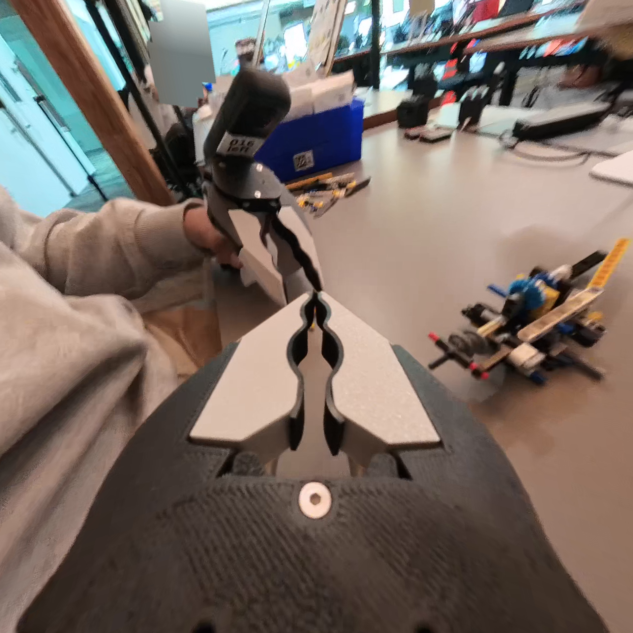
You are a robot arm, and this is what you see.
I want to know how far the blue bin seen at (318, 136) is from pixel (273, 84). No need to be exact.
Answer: 37 cm.
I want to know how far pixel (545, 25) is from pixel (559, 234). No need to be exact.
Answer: 250 cm.
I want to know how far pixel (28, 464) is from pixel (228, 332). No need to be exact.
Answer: 16 cm.
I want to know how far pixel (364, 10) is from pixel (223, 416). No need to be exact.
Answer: 654 cm.
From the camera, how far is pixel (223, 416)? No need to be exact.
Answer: 7 cm.
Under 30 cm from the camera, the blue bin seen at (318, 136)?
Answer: Nope.
